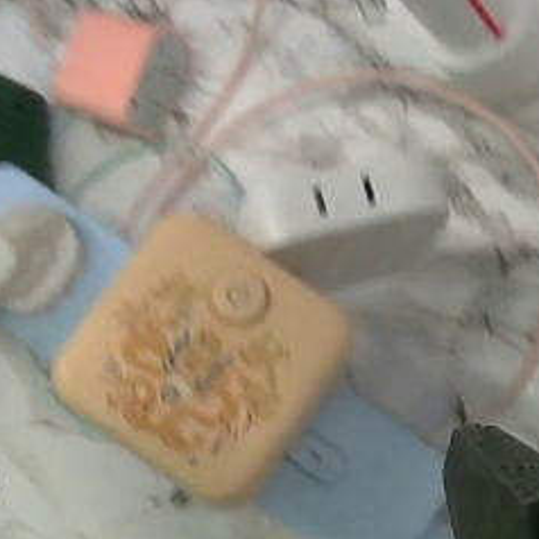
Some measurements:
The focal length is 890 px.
- Turn this picture through a full turn: is the light blue power strip then on the left or right of it?
a: right
b: left
- a
- If this photo were rotated 90 degrees clockwise, would the beige cube adapter at (209, 356) end up above or below the light blue power strip?
a: below
b: above
- b
